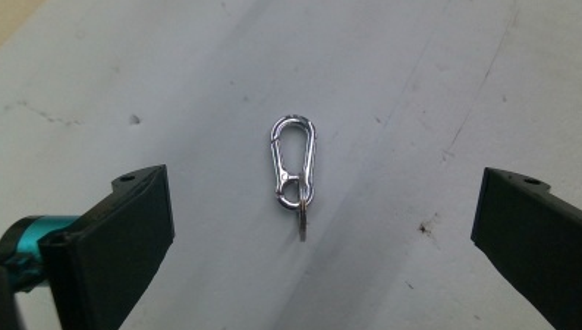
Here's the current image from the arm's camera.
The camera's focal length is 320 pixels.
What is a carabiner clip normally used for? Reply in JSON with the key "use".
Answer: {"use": "fastening or linking things together, such as keys, ropes or straps"}
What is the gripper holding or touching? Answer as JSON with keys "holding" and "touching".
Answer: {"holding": null, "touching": null}
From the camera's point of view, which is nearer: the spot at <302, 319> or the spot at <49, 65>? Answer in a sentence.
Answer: Of the spot at <302, 319> and the spot at <49, 65>, the shallower in depth is the spot at <302, 319>.
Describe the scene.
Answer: A small, shiny metal clip with a ring at one end lies on a pale, scuffed surface. Two black gripper jaws reach in from the left and right edges, with a teal cylindrical part beside the left one. The surface has some scratches and dark specks.
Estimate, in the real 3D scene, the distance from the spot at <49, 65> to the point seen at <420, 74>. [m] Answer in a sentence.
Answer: The point seen at <420, 74> lies at a distance from the spot at <49, 65> of about 0.202 m.
